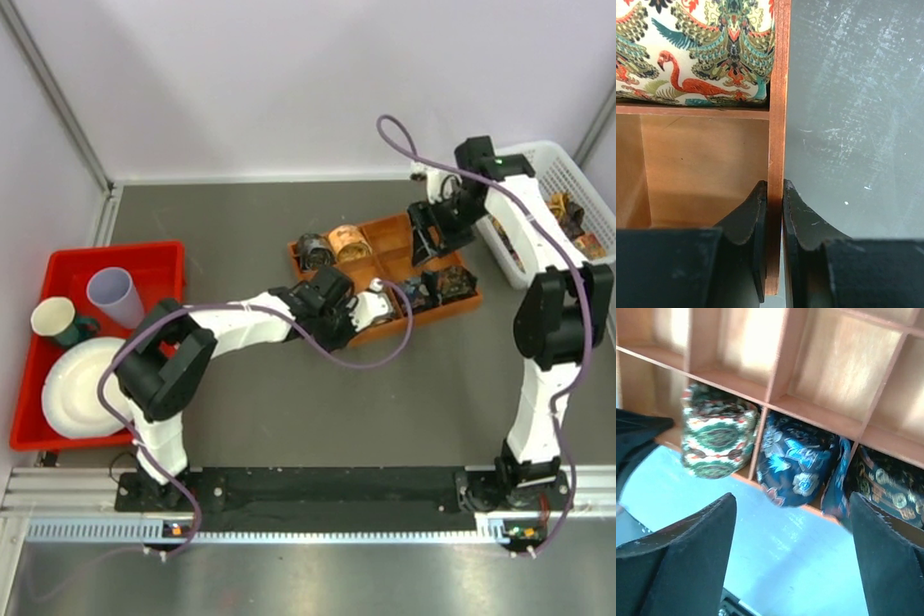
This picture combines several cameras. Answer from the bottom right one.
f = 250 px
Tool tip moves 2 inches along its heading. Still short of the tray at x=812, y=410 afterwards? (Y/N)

Y.

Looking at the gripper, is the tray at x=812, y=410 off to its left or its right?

Right.

